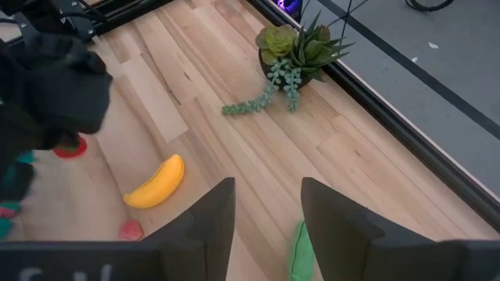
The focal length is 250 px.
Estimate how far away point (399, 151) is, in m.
0.38
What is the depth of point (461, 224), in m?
0.33
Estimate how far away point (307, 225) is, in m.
0.10
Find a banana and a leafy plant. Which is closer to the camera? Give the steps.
Banana: at (148, 195), depth ~ 33.7 cm
Leafy plant: at (275, 39), depth ~ 38.2 cm
Comparison: 33.7 < 38.2
Answer: banana
